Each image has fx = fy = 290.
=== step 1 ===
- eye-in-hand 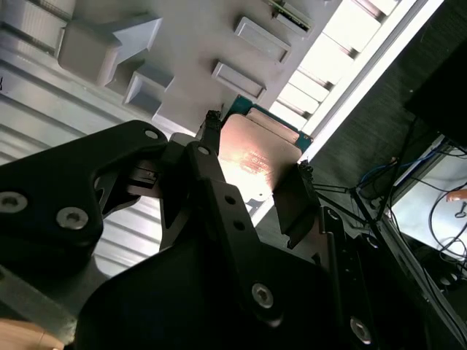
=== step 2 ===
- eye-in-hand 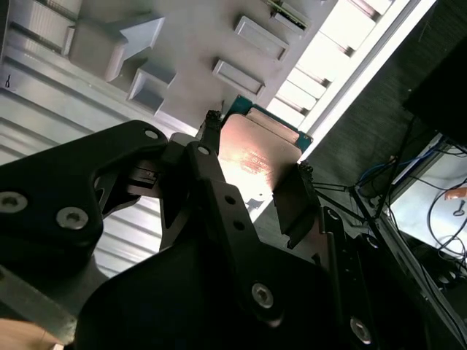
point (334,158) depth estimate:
135.6 cm
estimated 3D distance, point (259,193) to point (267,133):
3.6 cm
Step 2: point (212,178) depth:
9.4 cm
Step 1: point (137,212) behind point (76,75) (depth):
24.5 cm
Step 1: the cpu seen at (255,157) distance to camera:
14.8 cm
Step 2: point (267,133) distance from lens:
13.9 cm
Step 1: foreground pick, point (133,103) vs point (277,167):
point (277,167)
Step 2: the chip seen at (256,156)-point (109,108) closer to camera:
the chip seen at (256,156)
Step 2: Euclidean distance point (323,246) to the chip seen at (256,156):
6.2 cm
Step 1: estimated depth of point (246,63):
30.0 cm
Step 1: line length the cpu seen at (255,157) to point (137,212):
31.5 cm
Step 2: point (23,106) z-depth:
34.7 cm
